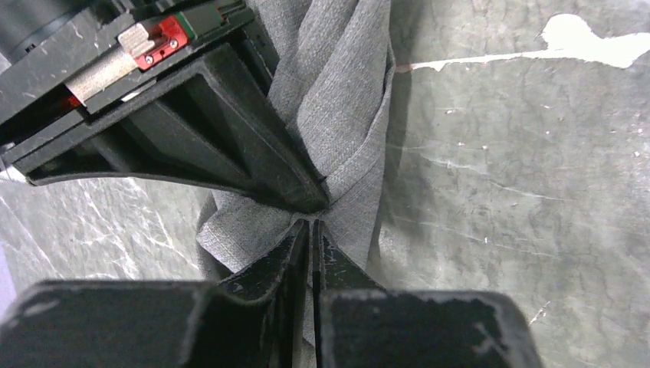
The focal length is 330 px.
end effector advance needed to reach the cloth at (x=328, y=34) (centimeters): 3.8
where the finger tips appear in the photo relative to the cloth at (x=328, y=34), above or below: below
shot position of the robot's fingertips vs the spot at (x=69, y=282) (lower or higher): higher
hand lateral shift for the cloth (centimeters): 0.7 to the right
